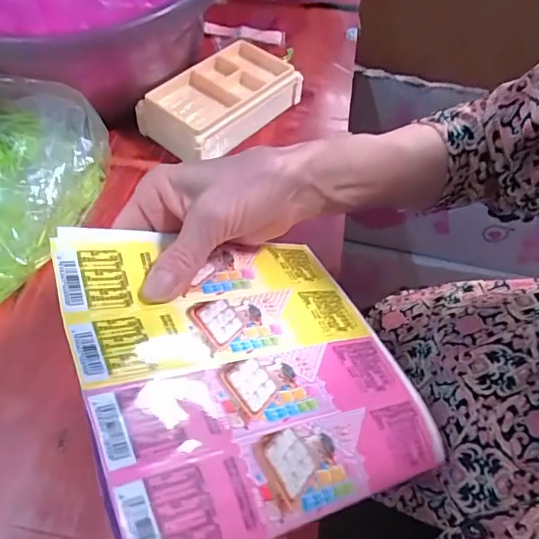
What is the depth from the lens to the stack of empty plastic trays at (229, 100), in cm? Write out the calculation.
Edges: (155, 142), (289, 62)
True size parallel to the image plane ~ 14.2 cm
Apparent size = sqrt((289 - 155)**2 + (142 - 62)**2) = 156 px
Focal length ~ 480 px
Depth = focal length * true size / apparent size = 480 * 14.2 / 156 = 43.7 cm
